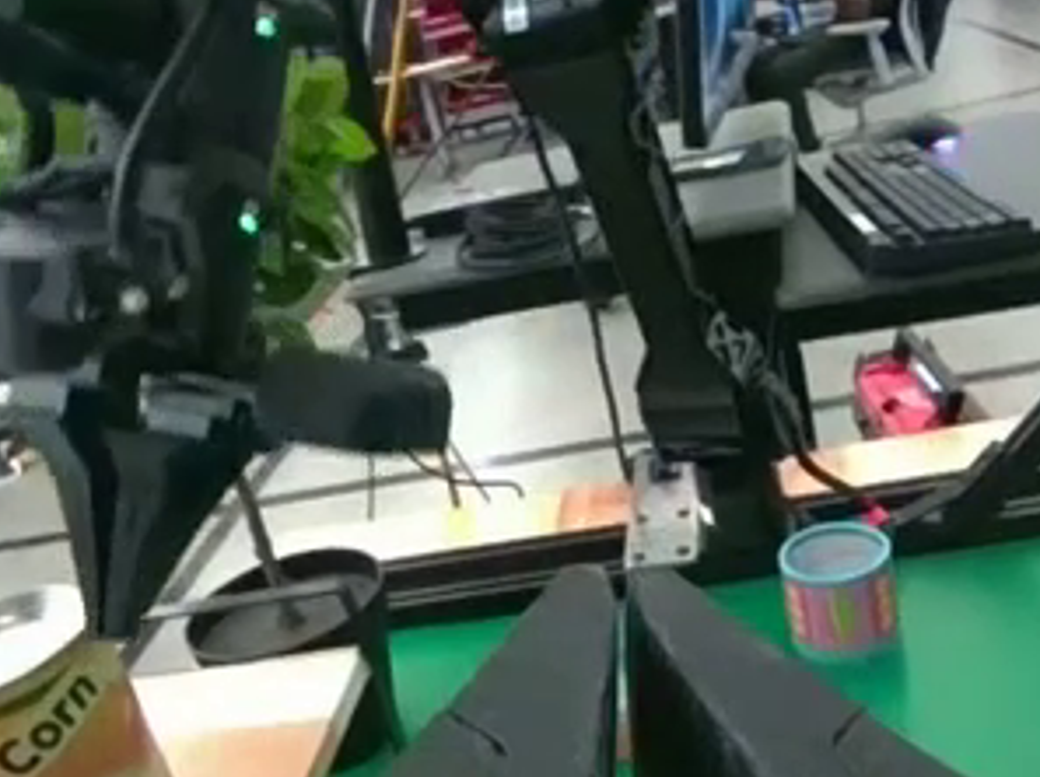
Measure the width of the striped can @ x=835, y=558 from the image. Answer: ~58 millimeters
What depth does the camera see the striped can @ x=835, y=558 at? Answer: ~659 millimeters
